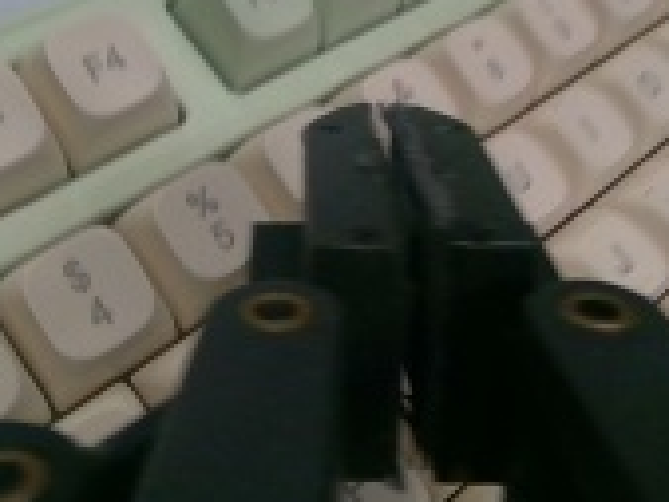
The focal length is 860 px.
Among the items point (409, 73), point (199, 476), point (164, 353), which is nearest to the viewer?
point (199, 476)

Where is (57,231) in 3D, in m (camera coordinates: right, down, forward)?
(-0.036, -0.003, 0.111)

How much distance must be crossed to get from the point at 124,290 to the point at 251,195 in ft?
0.071

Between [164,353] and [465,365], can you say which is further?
[164,353]

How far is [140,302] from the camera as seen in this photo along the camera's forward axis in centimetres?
10.6

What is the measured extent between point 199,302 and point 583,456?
0.059 meters

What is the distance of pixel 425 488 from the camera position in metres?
0.106

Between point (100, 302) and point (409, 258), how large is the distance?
4.1 cm

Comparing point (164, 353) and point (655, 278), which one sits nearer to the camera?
point (164, 353)

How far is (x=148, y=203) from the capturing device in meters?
0.111

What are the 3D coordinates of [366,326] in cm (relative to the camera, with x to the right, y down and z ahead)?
(0.3, 0.7, 7.9)

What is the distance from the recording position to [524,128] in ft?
0.460

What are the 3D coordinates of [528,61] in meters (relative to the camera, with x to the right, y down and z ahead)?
(0.033, -0.032, 0.144)

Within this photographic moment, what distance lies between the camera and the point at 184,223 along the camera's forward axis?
0.111m

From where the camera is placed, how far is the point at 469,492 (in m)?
0.106

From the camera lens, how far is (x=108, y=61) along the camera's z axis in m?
0.116

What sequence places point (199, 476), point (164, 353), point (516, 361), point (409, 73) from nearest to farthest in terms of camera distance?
point (199, 476)
point (516, 361)
point (164, 353)
point (409, 73)

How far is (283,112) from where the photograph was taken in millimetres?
131

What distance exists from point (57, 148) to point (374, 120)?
0.138 feet

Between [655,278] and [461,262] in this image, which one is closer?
[461,262]

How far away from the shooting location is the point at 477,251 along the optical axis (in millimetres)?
78
